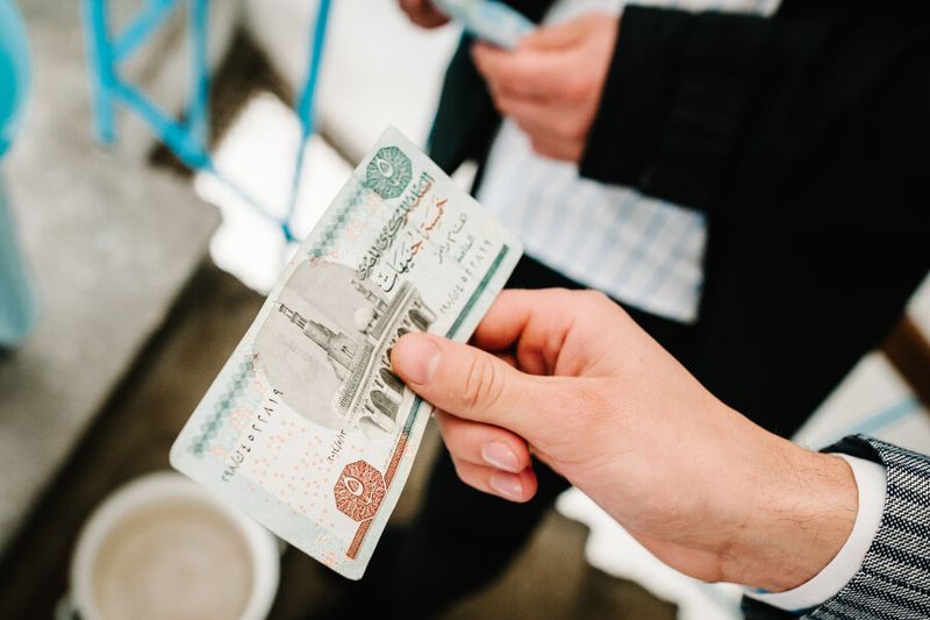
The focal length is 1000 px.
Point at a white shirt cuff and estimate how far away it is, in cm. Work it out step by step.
Pixel: (849, 550)
Edges: (795, 611), (886, 475)
Apparent size = sqrt((886 - 795)**2 + (611 - 475)**2) = 164 px
Real size ~ 5.6 cm
Depth = focal length * real size / apparent size = 1000 * 5.6 / 164 = 34.1 cm
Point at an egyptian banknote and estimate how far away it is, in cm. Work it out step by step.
Pixel: (335, 358)
Edges: (265, 526), (440, 170)
Apparent size = sqrt((440 - 265)**2 + (526 - 170)**2) = 397 px
Real size ~ 13.6 cm
Depth = focal length * real size / apparent size = 1000 * 13.6 / 397 = 34.3 cm
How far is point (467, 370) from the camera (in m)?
0.343
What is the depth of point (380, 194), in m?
0.345
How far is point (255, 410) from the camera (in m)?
0.328
